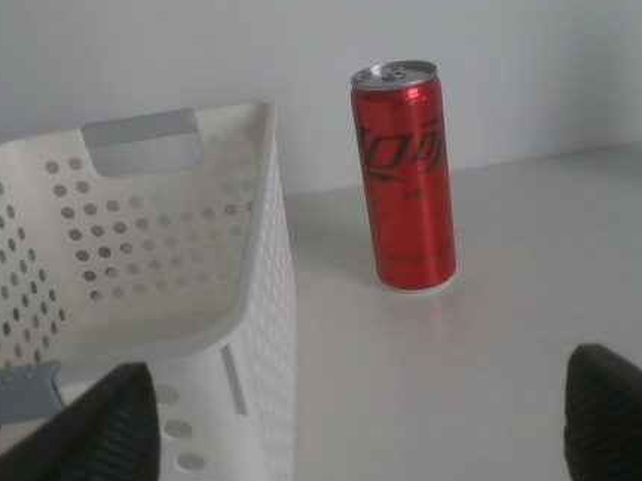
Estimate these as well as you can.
Operator: Quick one: is the red can under 3 cm wide?
Robot: Nope
Operator: I want to know how far the red can is from the camera. Report lengths in centimetres.
Robot: Around 40.8 cm
Operator: how long the red can is (centimetres)?
Robot: Around 15.0 cm
